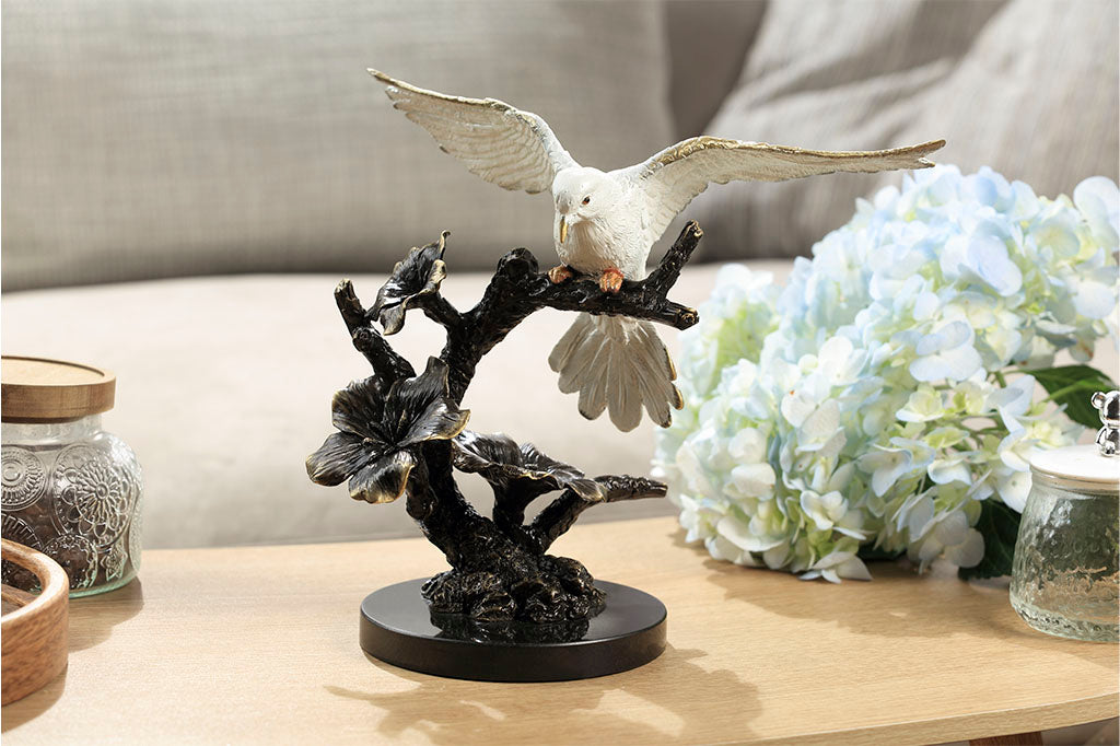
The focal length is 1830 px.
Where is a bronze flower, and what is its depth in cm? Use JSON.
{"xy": [385, 432], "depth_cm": 88.7}
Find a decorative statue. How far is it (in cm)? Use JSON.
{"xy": [594, 362], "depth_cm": 94.6}
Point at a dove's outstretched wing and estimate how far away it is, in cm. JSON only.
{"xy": [749, 165], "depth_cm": 88.1}
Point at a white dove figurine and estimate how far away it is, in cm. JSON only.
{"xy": [611, 226], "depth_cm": 86.7}
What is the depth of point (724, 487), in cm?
104.4
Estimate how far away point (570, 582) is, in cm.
91.3
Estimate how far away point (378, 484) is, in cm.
83.9
